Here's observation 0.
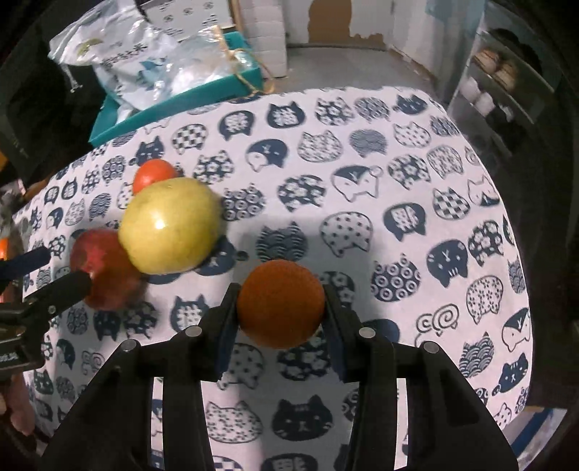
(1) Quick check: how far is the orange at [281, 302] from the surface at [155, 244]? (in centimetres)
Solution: 9
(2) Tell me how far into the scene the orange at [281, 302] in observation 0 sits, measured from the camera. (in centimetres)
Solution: 9
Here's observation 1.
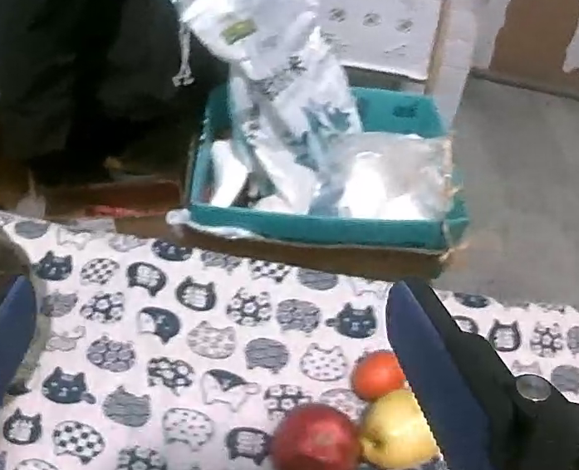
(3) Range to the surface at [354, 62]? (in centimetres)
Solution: 79
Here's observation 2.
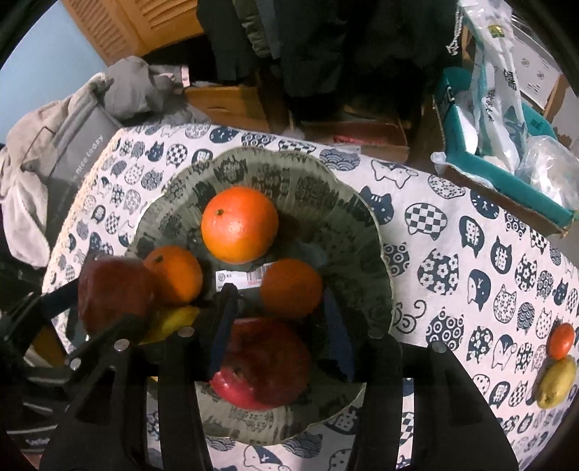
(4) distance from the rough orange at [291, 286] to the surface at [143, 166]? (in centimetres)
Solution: 30
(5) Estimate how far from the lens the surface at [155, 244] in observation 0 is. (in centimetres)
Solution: 12
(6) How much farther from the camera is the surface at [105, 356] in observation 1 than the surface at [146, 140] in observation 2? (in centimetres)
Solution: 11
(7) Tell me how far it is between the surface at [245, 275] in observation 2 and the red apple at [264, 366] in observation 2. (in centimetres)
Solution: 10
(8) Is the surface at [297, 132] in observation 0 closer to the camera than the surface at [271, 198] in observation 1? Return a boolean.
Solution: True
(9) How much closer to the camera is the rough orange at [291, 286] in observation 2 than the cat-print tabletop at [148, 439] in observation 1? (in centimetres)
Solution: 24
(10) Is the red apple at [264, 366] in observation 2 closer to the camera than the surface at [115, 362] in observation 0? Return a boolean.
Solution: False
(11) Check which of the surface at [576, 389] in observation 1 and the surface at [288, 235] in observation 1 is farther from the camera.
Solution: surface at [288, 235] in observation 1
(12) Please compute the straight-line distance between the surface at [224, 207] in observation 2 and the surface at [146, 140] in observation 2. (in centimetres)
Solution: 26
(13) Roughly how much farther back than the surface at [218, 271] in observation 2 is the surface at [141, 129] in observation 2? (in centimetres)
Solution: 10
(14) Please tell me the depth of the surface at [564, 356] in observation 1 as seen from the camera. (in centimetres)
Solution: 47
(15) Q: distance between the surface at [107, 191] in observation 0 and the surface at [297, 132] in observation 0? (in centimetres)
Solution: 23
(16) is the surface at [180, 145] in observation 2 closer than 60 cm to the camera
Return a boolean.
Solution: True
